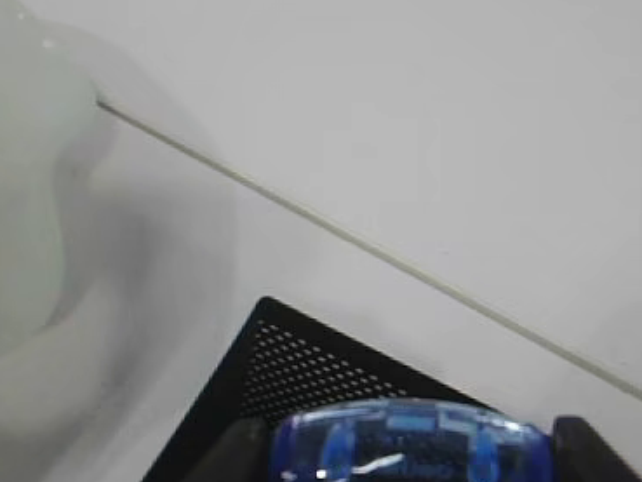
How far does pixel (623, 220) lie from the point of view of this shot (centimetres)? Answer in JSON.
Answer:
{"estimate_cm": 33.3}
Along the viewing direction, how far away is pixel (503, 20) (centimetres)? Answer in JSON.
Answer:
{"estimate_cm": 39.2}
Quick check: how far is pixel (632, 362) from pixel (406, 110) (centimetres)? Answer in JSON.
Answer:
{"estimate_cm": 13.5}
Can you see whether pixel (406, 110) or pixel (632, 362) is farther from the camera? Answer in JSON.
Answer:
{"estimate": "pixel (406, 110)"}
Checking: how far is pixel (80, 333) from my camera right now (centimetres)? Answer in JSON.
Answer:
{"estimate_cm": 27.8}
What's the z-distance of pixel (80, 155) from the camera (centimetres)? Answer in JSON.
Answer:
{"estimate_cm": 31.8}
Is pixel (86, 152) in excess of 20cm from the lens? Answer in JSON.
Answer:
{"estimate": true}
